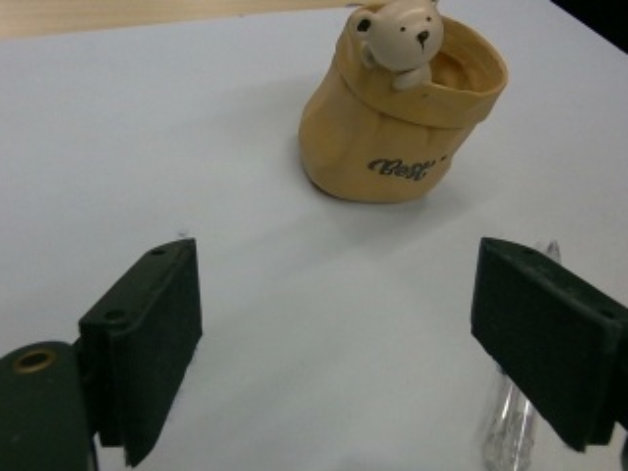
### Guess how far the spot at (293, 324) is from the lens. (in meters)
~0.18m.

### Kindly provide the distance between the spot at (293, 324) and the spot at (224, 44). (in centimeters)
~21cm.

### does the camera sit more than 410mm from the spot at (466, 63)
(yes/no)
No.

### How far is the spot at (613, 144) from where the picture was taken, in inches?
~14in.

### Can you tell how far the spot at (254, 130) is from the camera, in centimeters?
~25cm.

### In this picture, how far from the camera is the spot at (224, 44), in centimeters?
~29cm.

